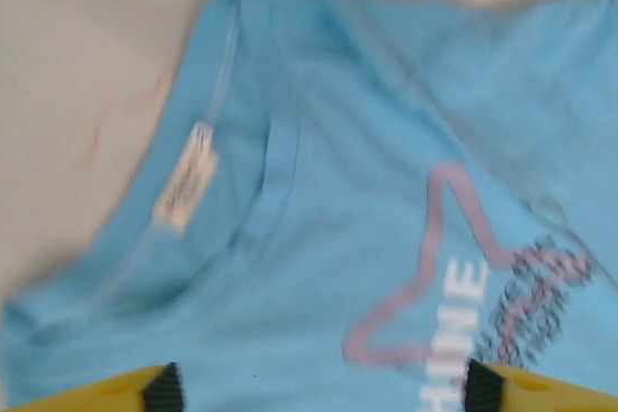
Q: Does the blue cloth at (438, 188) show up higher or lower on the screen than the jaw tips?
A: Higher
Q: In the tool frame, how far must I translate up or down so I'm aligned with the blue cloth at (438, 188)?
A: 2.3cm down
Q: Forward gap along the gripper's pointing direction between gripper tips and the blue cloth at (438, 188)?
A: 17.9cm
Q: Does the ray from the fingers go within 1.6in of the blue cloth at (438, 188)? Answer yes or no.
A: No
